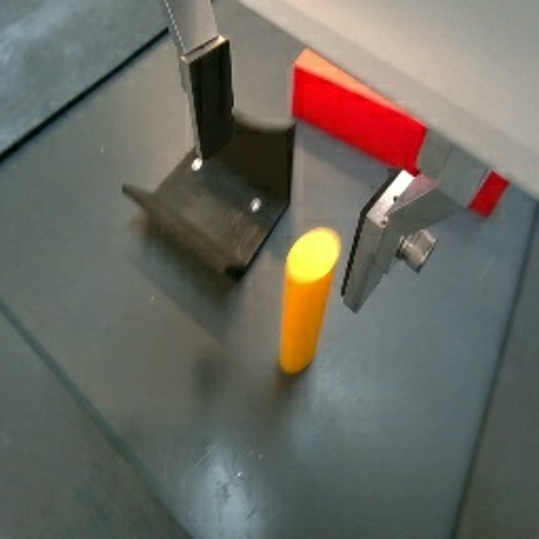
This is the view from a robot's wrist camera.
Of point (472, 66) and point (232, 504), point (232, 504) is lower.
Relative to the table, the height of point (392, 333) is 0.0 cm.
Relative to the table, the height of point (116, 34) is 2.2 cm.
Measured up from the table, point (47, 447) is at 3.1 cm.
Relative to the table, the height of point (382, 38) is 21.7 cm.
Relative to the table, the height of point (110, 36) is 2.3 cm.
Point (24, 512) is 4.2 cm above the table.
